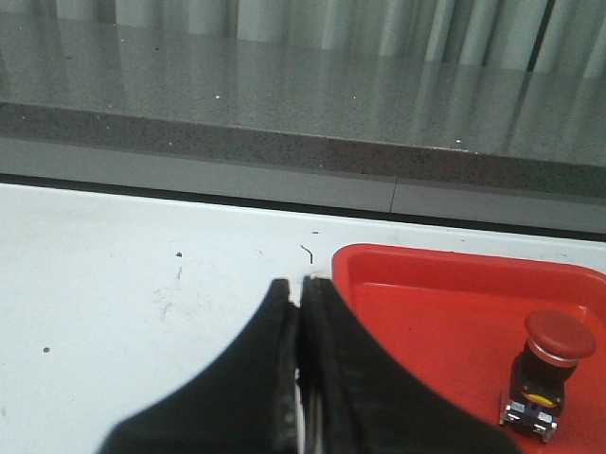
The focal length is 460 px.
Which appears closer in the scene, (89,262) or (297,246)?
(89,262)

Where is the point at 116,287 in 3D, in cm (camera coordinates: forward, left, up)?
(39.1, 15.6, -6.8)

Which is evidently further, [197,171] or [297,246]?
[197,171]

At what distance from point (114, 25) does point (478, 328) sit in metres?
1.07

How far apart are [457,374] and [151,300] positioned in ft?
0.80

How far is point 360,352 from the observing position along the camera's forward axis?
0.274 ft

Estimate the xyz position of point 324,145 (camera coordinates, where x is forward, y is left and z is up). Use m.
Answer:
(0.510, -0.023, 0.067)

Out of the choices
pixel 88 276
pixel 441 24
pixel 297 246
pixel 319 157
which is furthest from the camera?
pixel 441 24

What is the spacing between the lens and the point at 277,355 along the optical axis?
0.08 m

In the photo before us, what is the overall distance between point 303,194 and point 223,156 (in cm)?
10.2

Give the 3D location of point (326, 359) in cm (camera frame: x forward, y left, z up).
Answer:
(8.3, -0.4, -2.8)

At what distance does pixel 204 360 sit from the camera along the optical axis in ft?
1.08

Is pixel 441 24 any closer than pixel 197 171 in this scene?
No

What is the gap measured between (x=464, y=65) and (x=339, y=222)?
2.430 feet

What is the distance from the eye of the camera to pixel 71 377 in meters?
0.31

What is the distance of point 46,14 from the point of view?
3.636ft

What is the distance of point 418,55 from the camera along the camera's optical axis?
1.12 m

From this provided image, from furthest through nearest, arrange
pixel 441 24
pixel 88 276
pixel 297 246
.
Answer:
pixel 441 24 > pixel 297 246 > pixel 88 276

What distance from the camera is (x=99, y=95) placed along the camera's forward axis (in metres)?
0.56

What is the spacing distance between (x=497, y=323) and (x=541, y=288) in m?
0.07

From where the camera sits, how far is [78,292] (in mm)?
380

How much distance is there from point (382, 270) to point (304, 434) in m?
0.33

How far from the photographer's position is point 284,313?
10.4 cm
